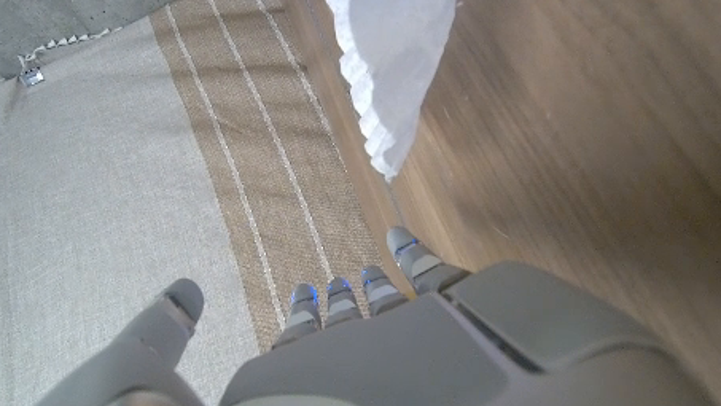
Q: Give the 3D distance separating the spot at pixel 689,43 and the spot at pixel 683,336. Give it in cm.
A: 6.6
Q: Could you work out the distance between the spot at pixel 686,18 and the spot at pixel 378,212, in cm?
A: 43.2
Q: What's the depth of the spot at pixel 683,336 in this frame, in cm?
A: 10.0
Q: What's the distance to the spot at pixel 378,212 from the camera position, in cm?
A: 50.7
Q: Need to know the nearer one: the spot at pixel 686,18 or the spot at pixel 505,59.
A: spot at pixel 686,18
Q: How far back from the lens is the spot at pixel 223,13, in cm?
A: 91.3
